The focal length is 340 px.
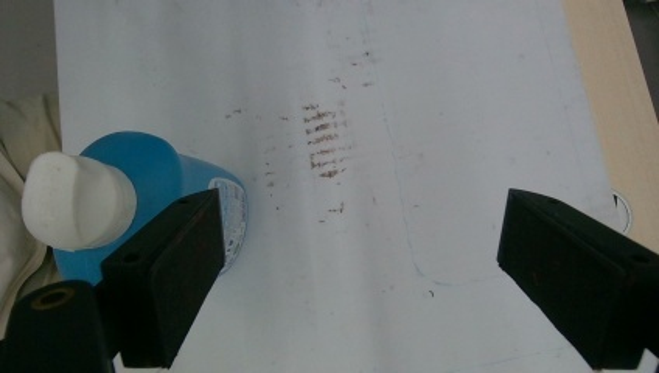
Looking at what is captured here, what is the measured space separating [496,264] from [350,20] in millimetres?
269

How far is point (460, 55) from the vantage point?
0.331 meters

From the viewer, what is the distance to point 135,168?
0.457ft

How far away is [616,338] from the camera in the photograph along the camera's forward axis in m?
0.064

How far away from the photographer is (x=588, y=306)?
0.068m

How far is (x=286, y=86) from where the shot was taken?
1.048 feet

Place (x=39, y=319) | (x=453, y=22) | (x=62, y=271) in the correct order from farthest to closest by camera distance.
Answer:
1. (x=453, y=22)
2. (x=62, y=271)
3. (x=39, y=319)

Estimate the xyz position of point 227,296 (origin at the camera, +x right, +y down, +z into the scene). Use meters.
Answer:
(-0.087, 0.094, 0.292)

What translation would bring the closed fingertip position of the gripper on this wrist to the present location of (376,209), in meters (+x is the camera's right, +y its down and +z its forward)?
(0.035, 0.011, 0.195)

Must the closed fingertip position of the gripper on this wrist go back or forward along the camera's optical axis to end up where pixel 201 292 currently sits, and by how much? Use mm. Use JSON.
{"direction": "back", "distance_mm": 28}

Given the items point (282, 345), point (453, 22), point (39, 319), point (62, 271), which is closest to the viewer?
point (39, 319)

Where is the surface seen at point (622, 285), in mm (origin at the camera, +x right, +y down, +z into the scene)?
(53, 18, 60)

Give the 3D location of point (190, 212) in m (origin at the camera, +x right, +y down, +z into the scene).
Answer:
(-0.034, 0.006, 0.083)

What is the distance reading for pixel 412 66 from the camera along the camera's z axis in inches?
12.87

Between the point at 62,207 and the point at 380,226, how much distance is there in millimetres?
239

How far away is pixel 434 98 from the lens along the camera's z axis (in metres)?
0.323

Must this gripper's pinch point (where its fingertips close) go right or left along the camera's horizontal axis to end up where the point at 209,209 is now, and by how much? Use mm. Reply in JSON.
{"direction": "left", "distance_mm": 40}

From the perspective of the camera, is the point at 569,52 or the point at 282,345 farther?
the point at 569,52

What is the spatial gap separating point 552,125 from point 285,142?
25.8 centimetres

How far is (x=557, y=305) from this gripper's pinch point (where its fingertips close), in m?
0.059

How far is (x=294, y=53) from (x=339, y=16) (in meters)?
0.059

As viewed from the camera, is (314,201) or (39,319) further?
(314,201)

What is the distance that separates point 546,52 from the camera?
33.5cm

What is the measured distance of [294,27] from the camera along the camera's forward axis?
328 millimetres

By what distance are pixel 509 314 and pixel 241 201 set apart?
25.5cm

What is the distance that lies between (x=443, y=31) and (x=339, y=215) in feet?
0.688
